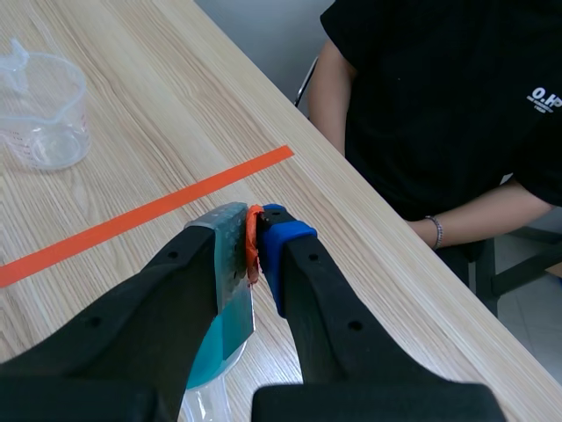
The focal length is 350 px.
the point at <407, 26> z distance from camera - 54.7 cm.
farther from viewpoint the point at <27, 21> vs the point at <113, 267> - The point at <27, 21>.
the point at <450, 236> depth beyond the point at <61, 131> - 29.3 cm.
